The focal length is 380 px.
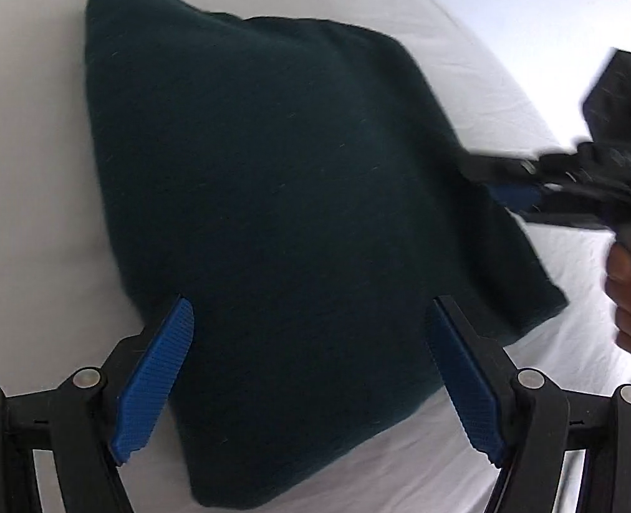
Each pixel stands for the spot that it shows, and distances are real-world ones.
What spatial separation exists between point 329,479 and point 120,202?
19.3 cm

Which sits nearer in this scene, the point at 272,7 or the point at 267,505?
the point at 267,505

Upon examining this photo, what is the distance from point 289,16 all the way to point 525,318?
390 mm

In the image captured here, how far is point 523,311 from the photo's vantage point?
275 millimetres

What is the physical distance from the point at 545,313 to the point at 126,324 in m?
0.305

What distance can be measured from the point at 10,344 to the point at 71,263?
63 millimetres

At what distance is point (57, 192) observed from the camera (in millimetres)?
205

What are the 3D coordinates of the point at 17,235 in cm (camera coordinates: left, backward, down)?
(18.1, -18.4, -0.6)

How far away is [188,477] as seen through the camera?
17.1 centimetres

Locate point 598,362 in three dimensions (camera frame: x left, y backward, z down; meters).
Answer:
(-0.312, -0.335, 0.131)

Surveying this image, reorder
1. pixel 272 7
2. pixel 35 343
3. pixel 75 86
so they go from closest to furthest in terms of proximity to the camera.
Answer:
pixel 35 343 → pixel 75 86 → pixel 272 7

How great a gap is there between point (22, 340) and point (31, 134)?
146 mm

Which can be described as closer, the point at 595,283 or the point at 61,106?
the point at 61,106

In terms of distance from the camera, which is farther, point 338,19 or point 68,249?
point 338,19

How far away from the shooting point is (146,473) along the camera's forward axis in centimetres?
16.3

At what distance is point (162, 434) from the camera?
0.175 metres

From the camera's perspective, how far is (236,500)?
0.508ft

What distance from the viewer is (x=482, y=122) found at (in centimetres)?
42.5

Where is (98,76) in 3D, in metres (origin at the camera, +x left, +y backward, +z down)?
(0.134, -0.190, -0.106)

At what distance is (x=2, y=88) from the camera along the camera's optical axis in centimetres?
20.9

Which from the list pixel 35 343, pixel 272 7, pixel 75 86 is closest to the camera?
pixel 35 343

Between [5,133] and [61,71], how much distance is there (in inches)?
3.00

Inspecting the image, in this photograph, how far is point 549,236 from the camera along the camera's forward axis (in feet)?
1.259
